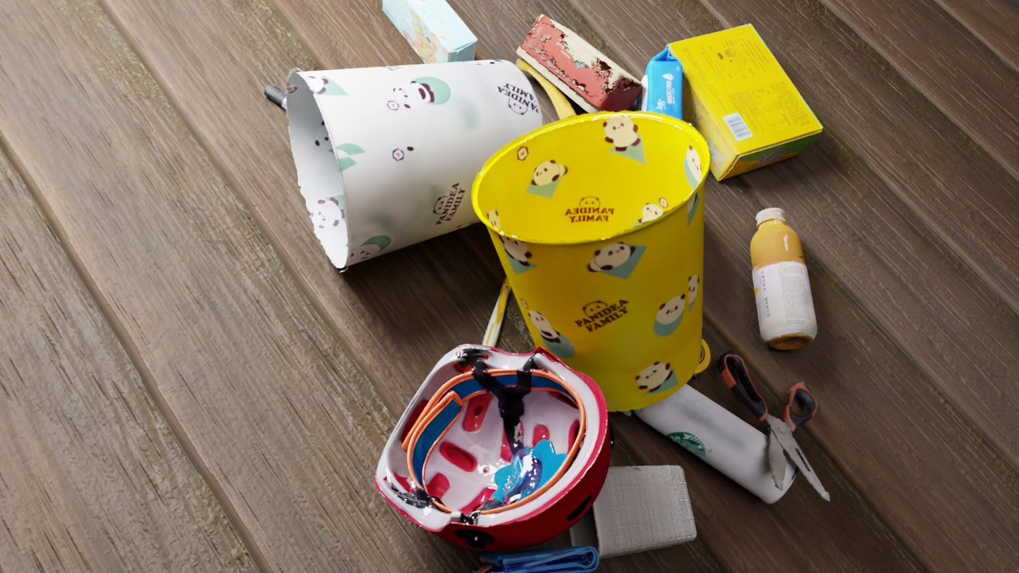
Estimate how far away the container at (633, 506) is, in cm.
78.6
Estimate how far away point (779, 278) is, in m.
0.920
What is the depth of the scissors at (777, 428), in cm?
85.1
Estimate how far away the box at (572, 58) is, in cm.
100.7
